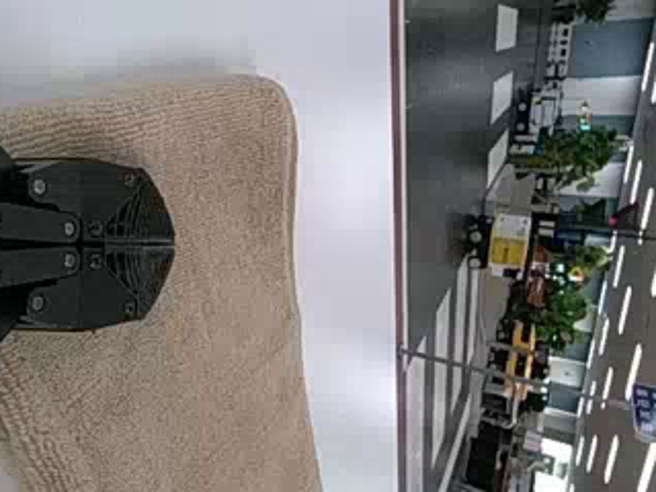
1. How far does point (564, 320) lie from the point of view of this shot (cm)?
Around 963.9 cm
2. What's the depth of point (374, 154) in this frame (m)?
Around 0.440 m
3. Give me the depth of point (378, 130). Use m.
Around 0.440 m
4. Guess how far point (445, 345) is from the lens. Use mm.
Around 5151 mm
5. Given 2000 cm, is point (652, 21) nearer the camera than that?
Yes
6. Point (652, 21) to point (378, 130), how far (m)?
Around 15.020 m
